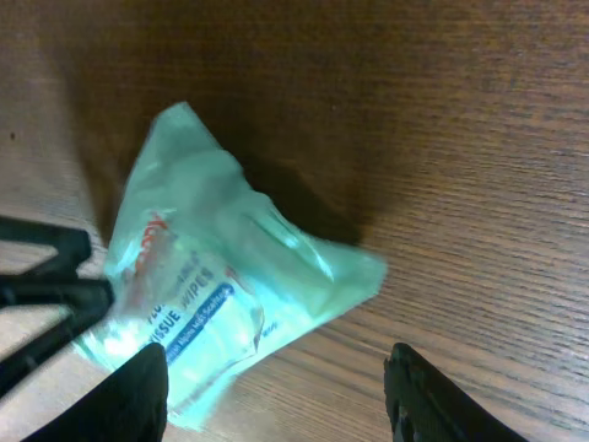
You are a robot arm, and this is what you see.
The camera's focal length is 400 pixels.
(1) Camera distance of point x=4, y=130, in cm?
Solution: 19.3
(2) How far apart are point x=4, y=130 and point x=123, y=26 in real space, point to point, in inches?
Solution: 4.1
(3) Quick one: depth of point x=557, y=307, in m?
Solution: 0.110
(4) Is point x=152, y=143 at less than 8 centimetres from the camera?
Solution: No.
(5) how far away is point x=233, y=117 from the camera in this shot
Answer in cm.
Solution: 13.2
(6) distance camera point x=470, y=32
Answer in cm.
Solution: 9.6
